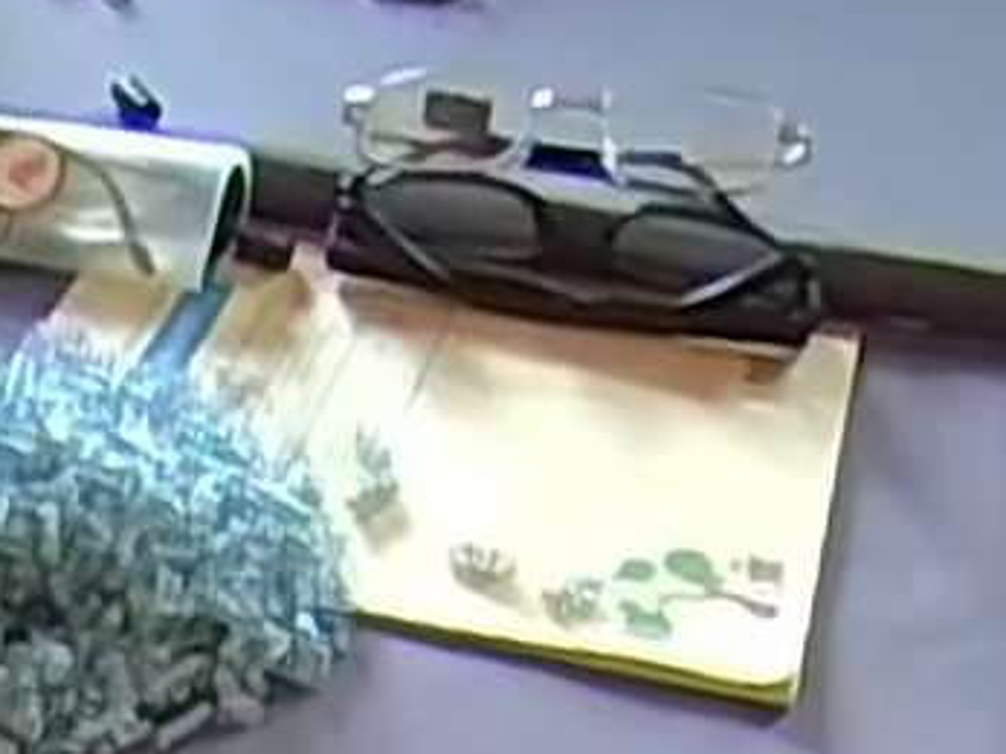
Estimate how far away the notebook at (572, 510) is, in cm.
56.4
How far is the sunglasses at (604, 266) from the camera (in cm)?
61.6
